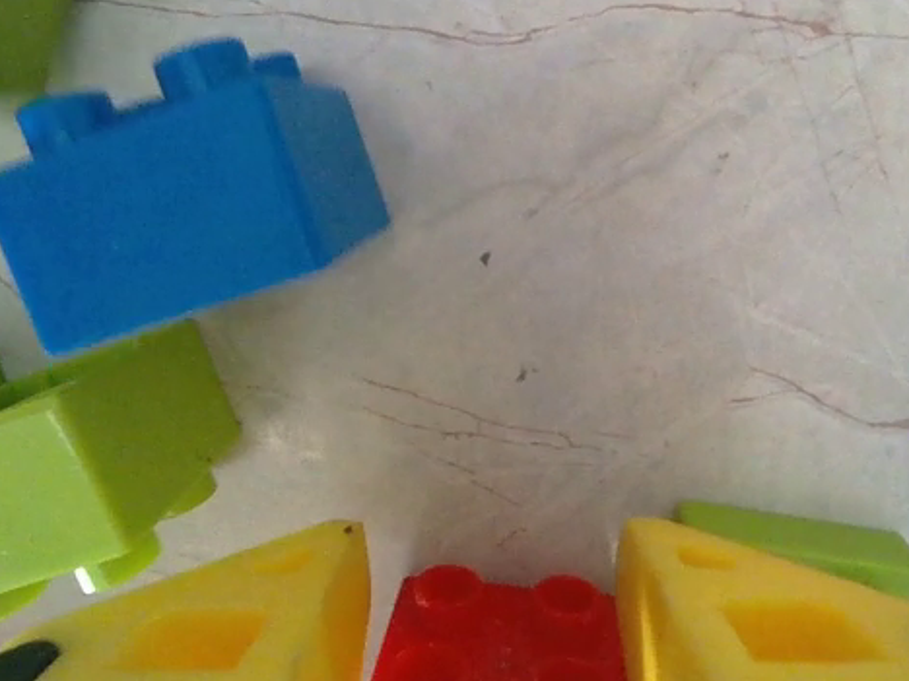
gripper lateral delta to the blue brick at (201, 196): 28 mm left
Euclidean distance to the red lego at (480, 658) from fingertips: 11 mm
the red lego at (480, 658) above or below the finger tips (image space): below
